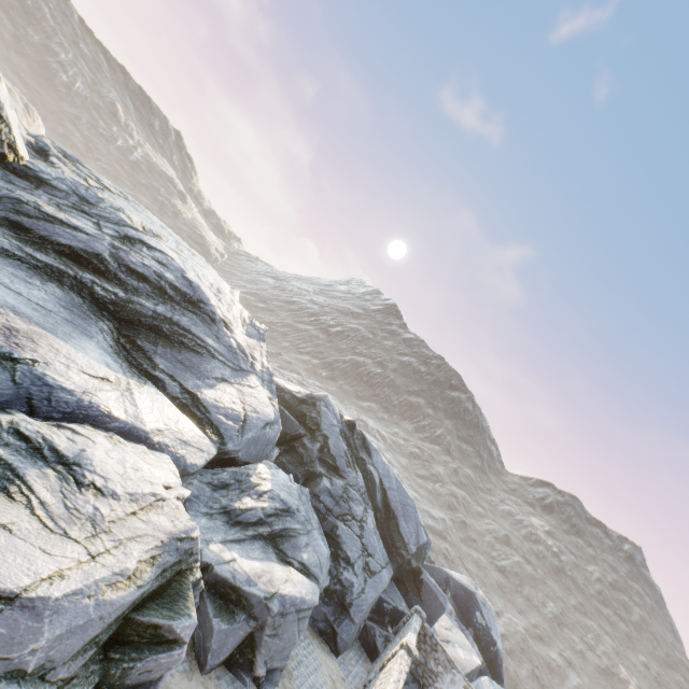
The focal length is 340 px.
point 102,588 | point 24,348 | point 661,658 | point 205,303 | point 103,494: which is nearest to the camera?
point 102,588

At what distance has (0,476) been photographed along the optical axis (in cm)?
554

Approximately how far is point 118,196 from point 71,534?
17739mm

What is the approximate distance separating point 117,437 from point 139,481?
1844mm

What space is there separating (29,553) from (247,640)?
781cm

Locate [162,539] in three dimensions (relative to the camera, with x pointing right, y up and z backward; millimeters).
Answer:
(-3277, -3509, -6188)

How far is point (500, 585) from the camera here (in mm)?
52875

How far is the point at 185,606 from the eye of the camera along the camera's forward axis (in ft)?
21.4

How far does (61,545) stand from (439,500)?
218 ft

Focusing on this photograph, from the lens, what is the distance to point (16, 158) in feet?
39.9

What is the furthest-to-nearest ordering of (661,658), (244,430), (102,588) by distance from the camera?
(661,658)
(244,430)
(102,588)

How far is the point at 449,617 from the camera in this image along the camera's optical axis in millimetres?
23250

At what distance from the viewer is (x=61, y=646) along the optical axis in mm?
4309

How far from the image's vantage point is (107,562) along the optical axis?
5219 millimetres

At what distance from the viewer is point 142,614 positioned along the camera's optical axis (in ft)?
18.7

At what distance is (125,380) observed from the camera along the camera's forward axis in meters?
10.1

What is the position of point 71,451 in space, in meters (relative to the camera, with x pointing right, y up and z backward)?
(-5.18, -2.03, -6.54)

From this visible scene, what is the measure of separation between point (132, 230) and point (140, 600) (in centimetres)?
1348

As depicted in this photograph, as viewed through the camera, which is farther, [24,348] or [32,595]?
[24,348]

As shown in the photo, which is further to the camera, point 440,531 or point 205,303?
point 440,531

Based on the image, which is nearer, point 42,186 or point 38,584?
point 38,584

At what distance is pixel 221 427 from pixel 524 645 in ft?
170

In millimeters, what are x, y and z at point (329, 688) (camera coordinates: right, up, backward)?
(-538, -12738, -12758)
